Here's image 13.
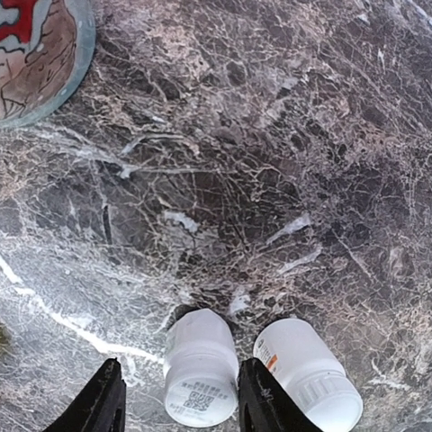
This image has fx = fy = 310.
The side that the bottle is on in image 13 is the right.
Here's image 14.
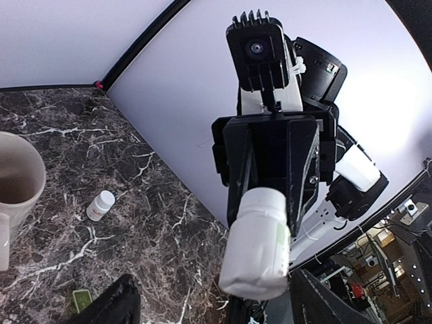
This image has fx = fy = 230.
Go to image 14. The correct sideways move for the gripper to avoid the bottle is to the right.
